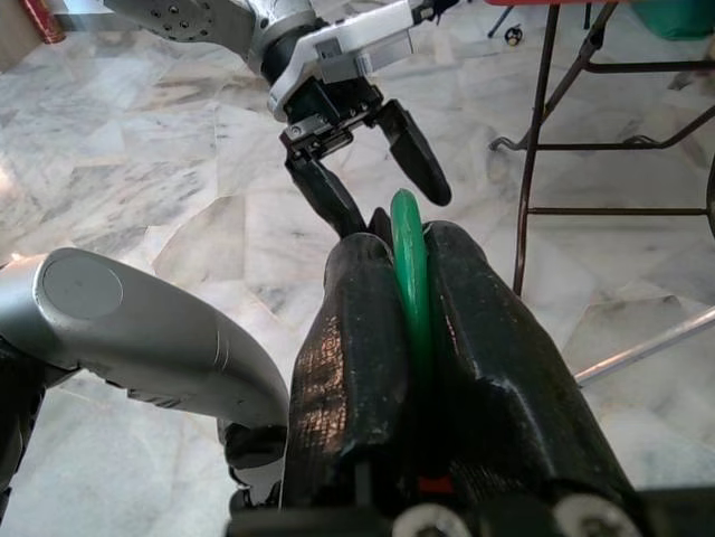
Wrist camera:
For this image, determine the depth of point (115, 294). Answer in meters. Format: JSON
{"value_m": 0.318}

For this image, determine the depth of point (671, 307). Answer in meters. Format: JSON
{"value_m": 1.013}

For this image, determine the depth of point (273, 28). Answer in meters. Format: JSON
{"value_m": 0.284}

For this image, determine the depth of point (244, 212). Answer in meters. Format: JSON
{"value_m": 1.294}

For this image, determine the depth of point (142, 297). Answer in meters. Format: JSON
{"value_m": 0.333}

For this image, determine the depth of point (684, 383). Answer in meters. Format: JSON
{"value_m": 0.911}

